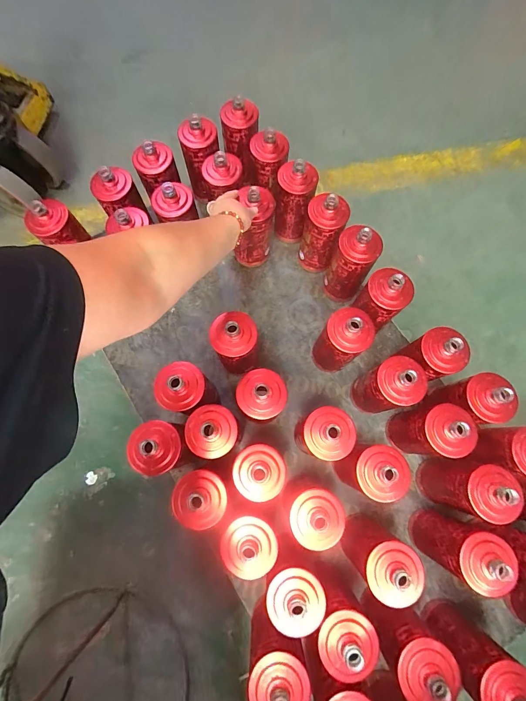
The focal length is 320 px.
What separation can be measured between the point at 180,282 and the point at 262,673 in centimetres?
53.2

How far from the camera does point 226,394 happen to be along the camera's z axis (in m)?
0.729

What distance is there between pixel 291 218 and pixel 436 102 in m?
0.979

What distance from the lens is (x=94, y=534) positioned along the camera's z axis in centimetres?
74.9

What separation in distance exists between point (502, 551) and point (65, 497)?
0.888 meters

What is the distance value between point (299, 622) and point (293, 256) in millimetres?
733

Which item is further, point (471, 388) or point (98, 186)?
point (98, 186)

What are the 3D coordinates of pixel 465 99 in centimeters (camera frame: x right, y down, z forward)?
(76.5, -94.7, 120.0)

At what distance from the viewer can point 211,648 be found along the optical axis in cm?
68.6

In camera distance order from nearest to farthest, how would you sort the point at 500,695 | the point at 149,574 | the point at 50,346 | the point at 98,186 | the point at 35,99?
the point at 50,346, the point at 500,695, the point at 98,186, the point at 149,574, the point at 35,99

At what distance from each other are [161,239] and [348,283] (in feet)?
1.573

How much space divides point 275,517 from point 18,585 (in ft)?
1.997

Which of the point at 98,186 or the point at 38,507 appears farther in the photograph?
the point at 38,507

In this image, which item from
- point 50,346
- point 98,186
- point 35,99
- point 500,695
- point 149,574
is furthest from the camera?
point 35,99

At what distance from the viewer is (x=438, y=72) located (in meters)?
1.139

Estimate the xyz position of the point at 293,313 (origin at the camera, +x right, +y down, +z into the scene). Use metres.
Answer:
(0.074, -0.090, 0.777)

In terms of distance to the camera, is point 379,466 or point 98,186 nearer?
point 379,466

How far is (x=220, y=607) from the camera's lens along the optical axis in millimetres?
701

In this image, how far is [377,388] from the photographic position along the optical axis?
0.564m

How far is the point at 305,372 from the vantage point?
734mm

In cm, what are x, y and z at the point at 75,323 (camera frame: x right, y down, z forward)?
(-12.6, -1.8, 21.4)

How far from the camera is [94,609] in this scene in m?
0.698

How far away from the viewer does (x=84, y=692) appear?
0.665 m
